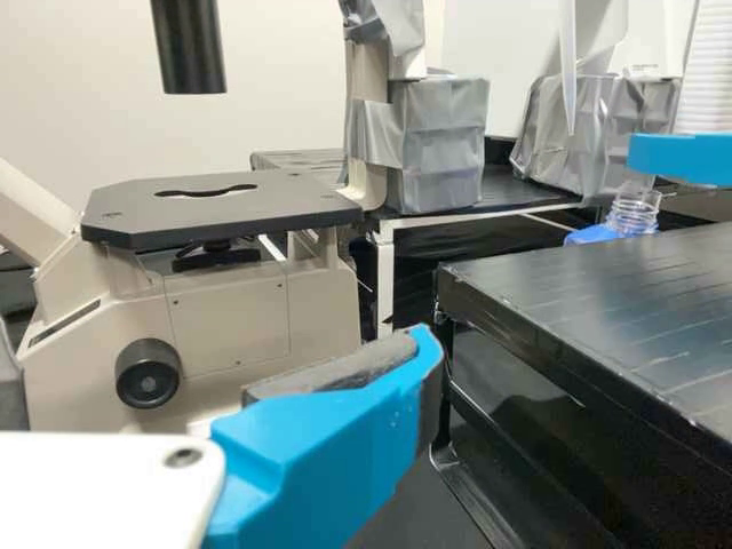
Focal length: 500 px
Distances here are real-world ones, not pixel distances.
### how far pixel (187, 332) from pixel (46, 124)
77.8 cm

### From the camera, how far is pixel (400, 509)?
33.6 cm

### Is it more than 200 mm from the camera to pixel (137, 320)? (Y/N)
Y

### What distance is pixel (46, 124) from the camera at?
92.3 cm

